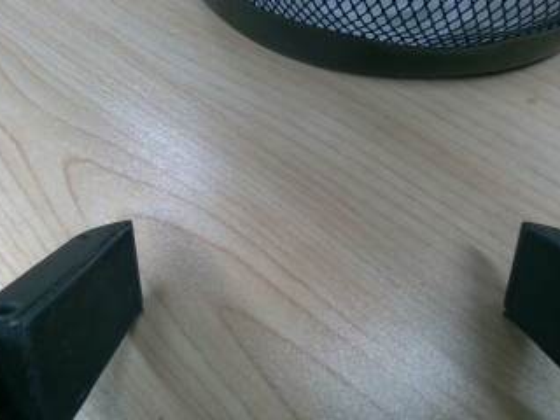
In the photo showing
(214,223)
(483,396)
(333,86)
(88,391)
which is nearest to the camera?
(88,391)

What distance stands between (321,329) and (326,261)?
1.8 centimetres

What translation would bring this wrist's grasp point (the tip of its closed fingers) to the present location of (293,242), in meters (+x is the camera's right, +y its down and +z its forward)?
(-0.008, 0.002, -0.009)

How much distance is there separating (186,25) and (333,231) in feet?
0.326

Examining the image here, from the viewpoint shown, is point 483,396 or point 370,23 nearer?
point 483,396

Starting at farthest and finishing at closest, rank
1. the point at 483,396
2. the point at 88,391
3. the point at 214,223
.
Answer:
the point at 214,223, the point at 483,396, the point at 88,391

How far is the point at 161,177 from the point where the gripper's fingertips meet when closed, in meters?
0.049

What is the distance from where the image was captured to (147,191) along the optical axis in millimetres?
111

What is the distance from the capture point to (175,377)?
0.088m

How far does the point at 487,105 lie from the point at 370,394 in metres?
0.097

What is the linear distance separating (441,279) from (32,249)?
0.357ft

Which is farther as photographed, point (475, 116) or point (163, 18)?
point (163, 18)

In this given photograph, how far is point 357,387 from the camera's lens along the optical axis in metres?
0.086

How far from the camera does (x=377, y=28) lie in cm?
11.3

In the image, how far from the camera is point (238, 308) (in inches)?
3.74

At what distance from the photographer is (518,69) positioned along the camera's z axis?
130mm

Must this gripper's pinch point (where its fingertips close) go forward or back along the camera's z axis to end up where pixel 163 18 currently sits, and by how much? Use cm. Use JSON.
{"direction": "forward", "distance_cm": 3.4}

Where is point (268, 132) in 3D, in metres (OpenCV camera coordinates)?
(-0.003, -0.025, 0.120)

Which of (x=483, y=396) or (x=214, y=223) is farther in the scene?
(x=214, y=223)

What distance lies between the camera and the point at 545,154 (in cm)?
11.4

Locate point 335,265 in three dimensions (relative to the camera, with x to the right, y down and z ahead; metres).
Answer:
(0.014, 0.014, 0.099)

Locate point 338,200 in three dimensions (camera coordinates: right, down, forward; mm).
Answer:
(17, -3, 108)

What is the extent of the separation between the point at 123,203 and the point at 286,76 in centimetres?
6.8

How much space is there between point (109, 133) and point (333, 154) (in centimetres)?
7.1

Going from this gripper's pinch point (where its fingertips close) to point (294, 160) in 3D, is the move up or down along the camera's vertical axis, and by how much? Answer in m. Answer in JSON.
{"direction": "up", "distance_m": 0.021}

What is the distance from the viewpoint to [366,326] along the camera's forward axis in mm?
92

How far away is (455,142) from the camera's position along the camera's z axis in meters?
0.116
